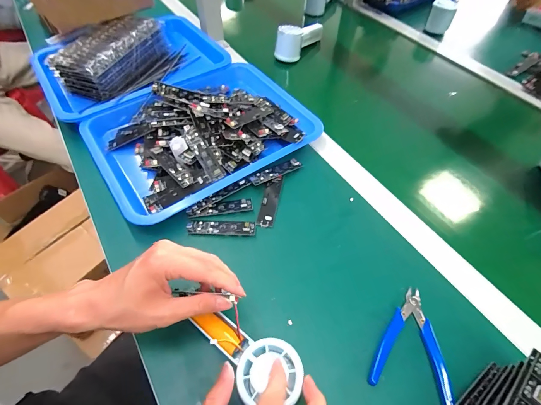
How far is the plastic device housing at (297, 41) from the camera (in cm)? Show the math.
Edge pixels: (276, 39), (321, 39)
Real span ≈ 10.2 cm
Span in pixels = 321 - 276 = 45 px
Focal length ≈ 290 px
Distance from the camera = focal length × real span / span in pixels = 290 × 10.2 / 45 = 65.7 cm
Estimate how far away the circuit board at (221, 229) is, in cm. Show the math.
Edge pixels: (186, 227), (255, 229)
Real span ≈ 9.5 cm
Span in pixels = √((255 - 186)² + (229 - 227)²) = 69 px
Distance from the camera = focal length × real span / span in pixels = 290 × 9.5 / 69 = 39.9 cm
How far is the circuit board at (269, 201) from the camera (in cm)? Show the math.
Edge pixels: (276, 178), (263, 227)
Real span ≈ 7.4 cm
Span in pixels = √((276 - 263)² + (227 - 178)²) = 51 px
Distance from the camera = focal length × real span / span in pixels = 290 × 7.4 / 51 = 42.1 cm
